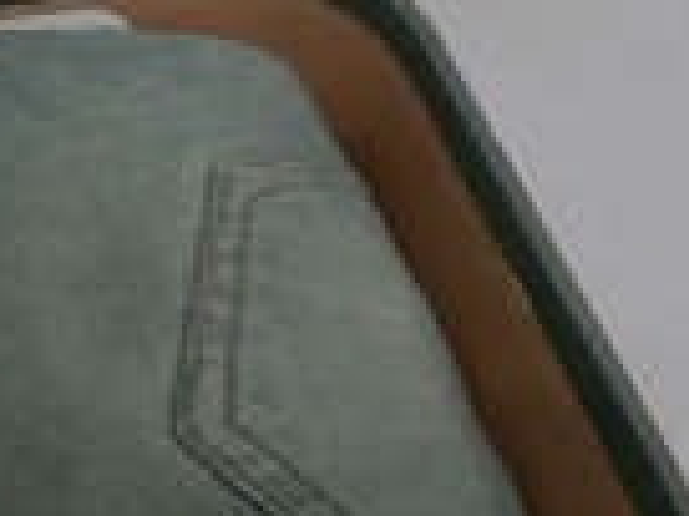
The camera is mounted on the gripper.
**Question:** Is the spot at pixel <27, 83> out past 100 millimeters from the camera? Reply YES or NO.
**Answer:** YES

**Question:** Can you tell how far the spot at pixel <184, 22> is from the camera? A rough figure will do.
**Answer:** 236 millimeters

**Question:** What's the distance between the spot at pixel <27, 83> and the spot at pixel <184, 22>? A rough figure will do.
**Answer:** 47 millimeters

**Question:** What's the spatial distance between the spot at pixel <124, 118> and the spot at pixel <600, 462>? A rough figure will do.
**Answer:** 106 millimeters

